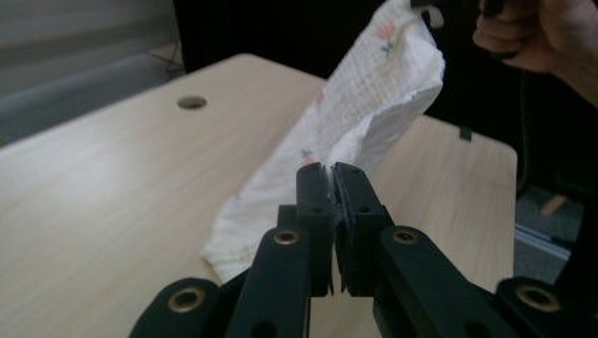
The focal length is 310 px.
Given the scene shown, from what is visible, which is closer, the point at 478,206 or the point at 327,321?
the point at 327,321

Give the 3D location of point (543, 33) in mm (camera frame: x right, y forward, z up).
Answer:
(243, 302, 136)

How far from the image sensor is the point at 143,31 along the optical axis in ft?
5.888

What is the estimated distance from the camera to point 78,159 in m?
0.363

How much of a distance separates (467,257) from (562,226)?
4.744ft

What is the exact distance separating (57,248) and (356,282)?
1.029 ft

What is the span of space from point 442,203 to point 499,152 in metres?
0.188

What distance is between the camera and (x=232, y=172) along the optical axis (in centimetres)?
38.1

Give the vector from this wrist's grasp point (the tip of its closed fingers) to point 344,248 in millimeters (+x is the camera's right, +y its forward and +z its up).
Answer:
(3, -30, -14)

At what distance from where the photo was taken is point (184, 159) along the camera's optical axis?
1.267 ft

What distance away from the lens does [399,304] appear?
66mm

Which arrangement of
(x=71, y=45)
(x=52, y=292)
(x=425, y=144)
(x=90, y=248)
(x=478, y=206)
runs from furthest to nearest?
(x=71, y=45), (x=425, y=144), (x=478, y=206), (x=90, y=248), (x=52, y=292)

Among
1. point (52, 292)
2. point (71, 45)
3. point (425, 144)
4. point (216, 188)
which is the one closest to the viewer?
point (52, 292)

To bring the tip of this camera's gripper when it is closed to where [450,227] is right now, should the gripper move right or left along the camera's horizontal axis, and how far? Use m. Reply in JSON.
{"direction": "right", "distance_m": 0.168}

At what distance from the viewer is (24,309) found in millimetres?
239

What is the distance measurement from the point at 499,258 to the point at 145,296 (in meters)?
0.358

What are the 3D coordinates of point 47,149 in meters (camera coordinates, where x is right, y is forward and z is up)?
(-0.307, 0.370, 0.024)

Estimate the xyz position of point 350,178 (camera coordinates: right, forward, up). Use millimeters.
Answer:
(16, 98, -3)

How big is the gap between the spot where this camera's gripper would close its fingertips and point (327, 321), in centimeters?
19.3

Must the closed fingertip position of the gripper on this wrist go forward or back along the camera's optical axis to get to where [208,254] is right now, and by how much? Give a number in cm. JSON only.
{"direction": "forward", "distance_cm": 17.7}

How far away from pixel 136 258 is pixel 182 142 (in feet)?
0.574

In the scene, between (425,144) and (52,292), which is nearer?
(52,292)

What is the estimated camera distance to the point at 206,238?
0.306 meters

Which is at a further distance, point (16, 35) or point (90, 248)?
point (16, 35)

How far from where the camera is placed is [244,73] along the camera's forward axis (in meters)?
0.581

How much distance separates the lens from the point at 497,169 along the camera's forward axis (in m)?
0.453

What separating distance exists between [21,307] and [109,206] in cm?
10.8
